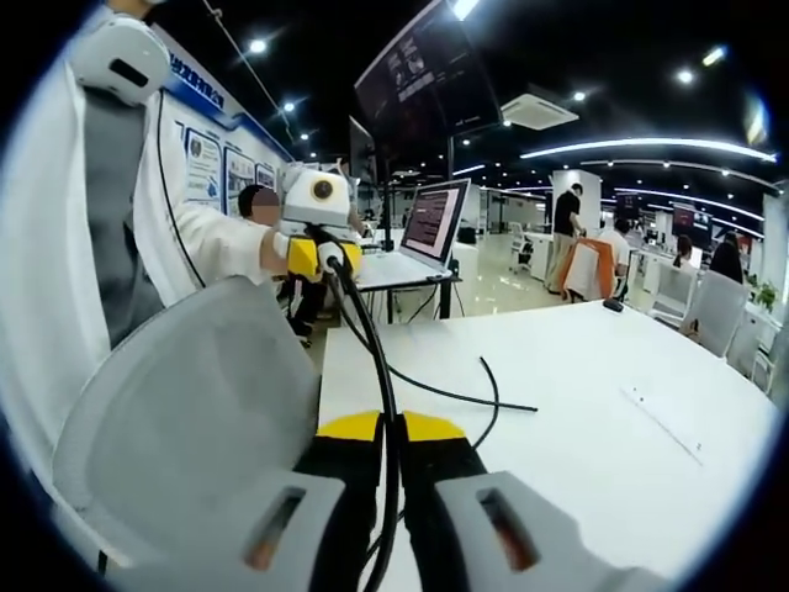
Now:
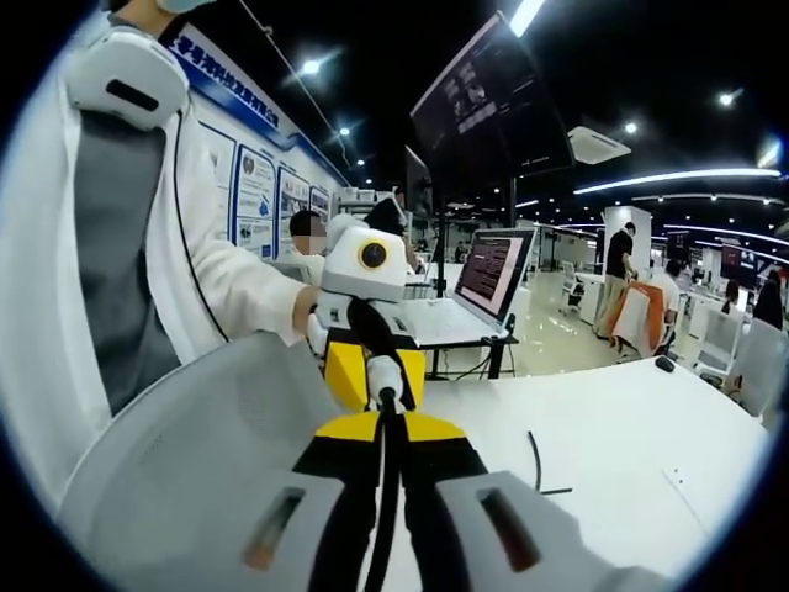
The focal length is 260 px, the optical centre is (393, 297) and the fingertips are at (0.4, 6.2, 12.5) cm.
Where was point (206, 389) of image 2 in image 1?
[187, 329]
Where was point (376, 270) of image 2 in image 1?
[326, 201]
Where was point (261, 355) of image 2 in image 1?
[233, 299]
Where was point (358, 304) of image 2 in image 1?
[312, 228]
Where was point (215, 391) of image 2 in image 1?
[194, 332]
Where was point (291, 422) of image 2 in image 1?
[262, 362]
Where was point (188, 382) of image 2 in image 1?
[173, 321]
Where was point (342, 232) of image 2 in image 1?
[297, 176]
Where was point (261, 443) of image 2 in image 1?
[238, 385]
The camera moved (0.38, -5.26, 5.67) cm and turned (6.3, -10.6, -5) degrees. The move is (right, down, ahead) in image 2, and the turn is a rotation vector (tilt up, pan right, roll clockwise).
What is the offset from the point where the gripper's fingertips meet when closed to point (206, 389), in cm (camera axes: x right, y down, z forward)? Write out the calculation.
Match in image 1: (187, 329)
Lens distortion: too large to triangulate
Depth ≈ 20.5 cm
Right of the camera ≈ -19.4 cm
Down from the camera ≈ 9.5 cm
Offset = (right, down, depth) - fingertips = (-19.4, 9.5, 20.5) - (0.4, 6.2, 12.5) = (-19.8, 3.3, 8.0) cm
Would the fingertips close on that exact spot? no
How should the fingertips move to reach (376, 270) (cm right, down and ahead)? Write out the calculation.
Match in image 1: (326, 201)
Lens distortion: too large to triangulate
Depth ≈ 23.5 cm
Right of the camera = (x - centre x) * depth / focal length = (376 - 393) * 23.5 / 260 = -1.5 cm
Down from the camera = (y - centre y) * depth / focal length = (270 - 297) * 23.5 / 260 = -2.4 cm
Offset = (right, down, depth) - fingertips = (-1.5, -2.4, 23.5) - (0.4, 6.2, 12.5) = (-1.9, -8.6, 11.0) cm
Would the fingertips close on that exact spot? no
